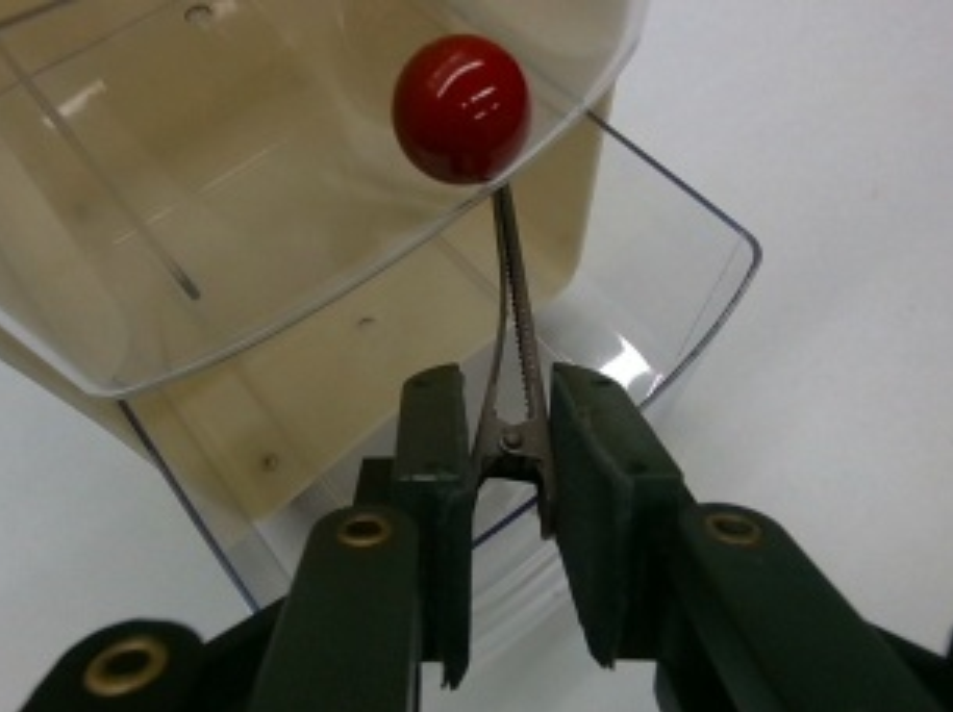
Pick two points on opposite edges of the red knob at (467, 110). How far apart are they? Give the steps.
Physical span ≈ 1.7 cm
Opposite edges: (392, 121), (531, 101)
Apparent span = √((531 − 392)² + (121 − 101)²) = 140 px
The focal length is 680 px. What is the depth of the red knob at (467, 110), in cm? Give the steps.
Depth = focal length × physical span ÷ apparent span = 680 × 1.7 ÷ 140 = 8.3 cm
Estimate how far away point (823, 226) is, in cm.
24.5
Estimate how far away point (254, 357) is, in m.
0.209
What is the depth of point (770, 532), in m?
0.069
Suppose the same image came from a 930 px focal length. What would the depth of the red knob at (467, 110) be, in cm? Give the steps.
Depth = focal length × physical span ÷ apparent span = 930 × 1.7 ÷ 140 = 11.3 cm
